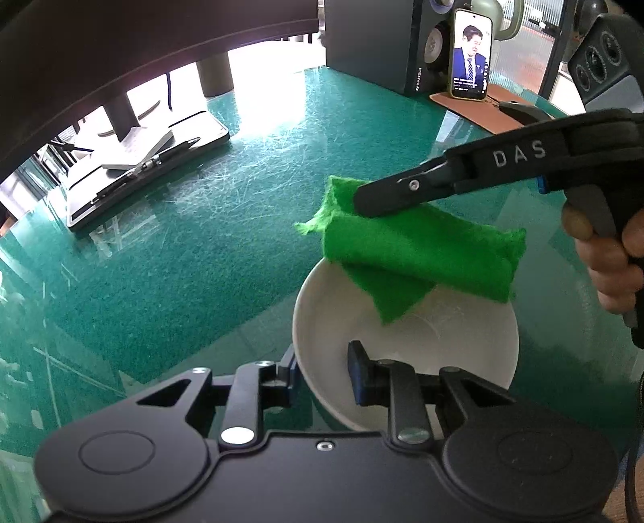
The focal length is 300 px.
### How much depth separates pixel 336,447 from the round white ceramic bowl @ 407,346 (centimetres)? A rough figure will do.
10 cm

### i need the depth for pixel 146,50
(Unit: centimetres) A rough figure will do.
18 cm

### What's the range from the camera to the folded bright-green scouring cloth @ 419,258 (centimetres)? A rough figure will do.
13 cm

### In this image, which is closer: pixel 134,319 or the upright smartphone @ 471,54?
pixel 134,319

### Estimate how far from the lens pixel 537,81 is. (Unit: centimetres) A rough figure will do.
104 cm

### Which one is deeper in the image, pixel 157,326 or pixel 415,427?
pixel 157,326

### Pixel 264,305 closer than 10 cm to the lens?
no

